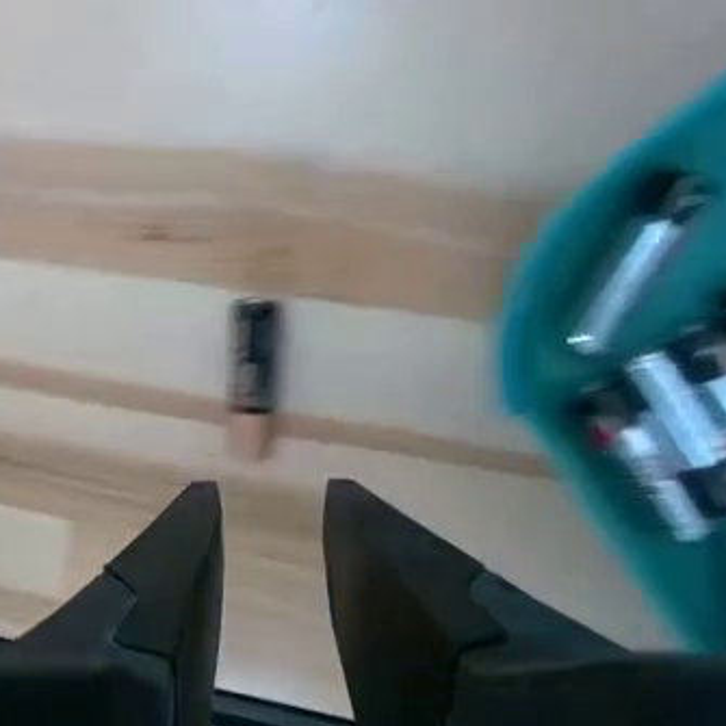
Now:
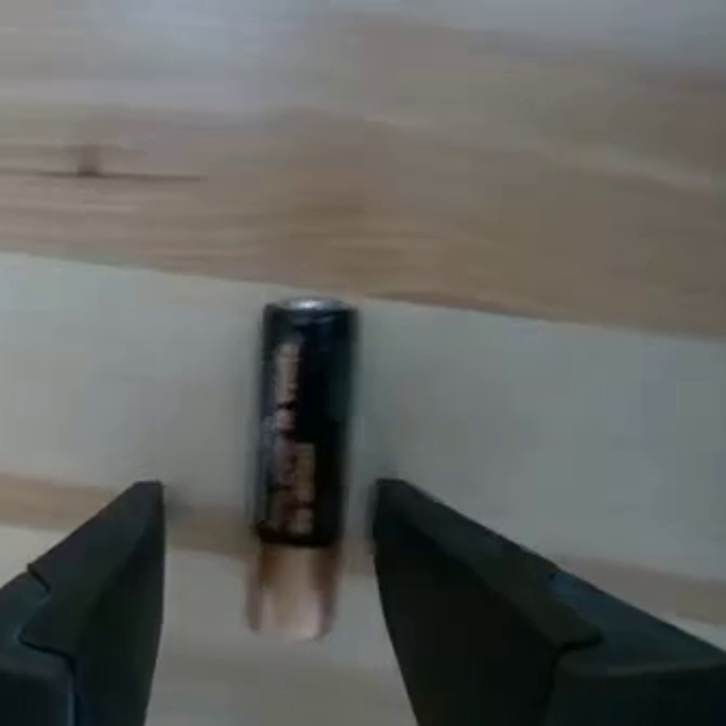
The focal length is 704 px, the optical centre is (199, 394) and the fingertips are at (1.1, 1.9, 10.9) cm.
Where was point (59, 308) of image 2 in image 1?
[144, 301]
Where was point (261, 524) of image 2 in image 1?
[233, 404]
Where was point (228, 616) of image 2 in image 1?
[216, 452]
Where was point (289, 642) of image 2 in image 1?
[246, 463]
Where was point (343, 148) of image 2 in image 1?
[275, 228]
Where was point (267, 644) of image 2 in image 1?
[237, 467]
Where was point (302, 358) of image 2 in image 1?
[253, 325]
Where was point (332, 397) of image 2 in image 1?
[265, 343]
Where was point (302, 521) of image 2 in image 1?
[252, 401]
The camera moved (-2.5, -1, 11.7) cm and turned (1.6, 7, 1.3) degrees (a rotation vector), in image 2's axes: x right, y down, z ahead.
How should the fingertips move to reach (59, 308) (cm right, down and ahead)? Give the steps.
In image 1: (144, 301)
Lens distortion: small
With the camera's turn undone = (144, 301) rotated by (-1.6, -7, -1.3) degrees = (55, 322)
Parallax in y = 322 - 308 = 14 px
Pixels from centre = 322 - 394 = -72 px
Depth = (focal length * move down - pixels from centre * move ahead) / parallax = (704 * (-1) - (-72) * 11.7) / 14 = (-704 - (-842.4)) / 14 = 138.4 / 14 = 9.9 cm
Right of the camera = (x - centre x) * depth / focal length = (59 - 199) * 9.9 / 704 = -2.0 cm
Down from the camera = (y - centre y) * depth / focal length = (308 - 394) * 9.9 / 704 = -1.2 cm
Offset = (right, down, depth) - fingertips = (-2.0, -1.2, 9.9) - (1.1, 1.9, 10.9) = (-3.1, -3.1, -1.0) cm
If I closed now, would that point be between the fingertips? no
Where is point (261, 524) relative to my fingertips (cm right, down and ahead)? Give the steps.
In image 1: (233, 404)
Lens distortion: small
With the camera's turn undone = (233, 404) rotated by (-1.6, -7, -1.3) degrees = (147, 424)
Parallax in x = 147 - 261 = -114 px
Pixels from centre = 147 - 199 = -52 px
Depth = (focal length * move right - pixels from centre * move ahead) / parallax = (704 * (-2.5) - (-52) * 11.7) / (-114) = (-1760 - (-608.4)) / (-114) = -1151.6 / (-114) = 10.1 cm
Right of the camera = (x - centre x) * depth / focal length = (261 - 199) * 10.1 / 704 = 0.9 cm
Down from the camera = (y - centre y) * depth / focal length = (524 - 394) * 10.1 / 704 = 1.9 cm
Offset = (right, down, depth) - fingertips = (0.9, 1.9, 10.1) - (1.1, 1.9, 10.9) = (-0.2, 0.0, -0.8) cm
If I closed now, would that point be between the fingertips? yes
